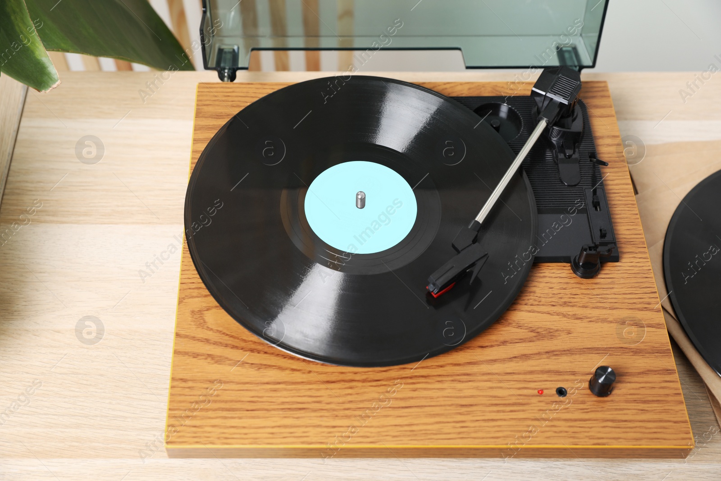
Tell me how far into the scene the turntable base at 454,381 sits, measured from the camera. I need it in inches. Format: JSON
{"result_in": 26.0}
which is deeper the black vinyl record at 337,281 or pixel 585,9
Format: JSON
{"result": "pixel 585,9"}
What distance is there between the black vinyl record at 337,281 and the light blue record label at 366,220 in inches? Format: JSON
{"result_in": 3.3}
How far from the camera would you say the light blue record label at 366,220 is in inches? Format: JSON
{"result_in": 29.0}
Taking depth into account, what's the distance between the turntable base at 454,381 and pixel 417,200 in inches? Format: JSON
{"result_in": 6.6}
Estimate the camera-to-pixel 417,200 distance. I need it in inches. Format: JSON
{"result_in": 28.9}
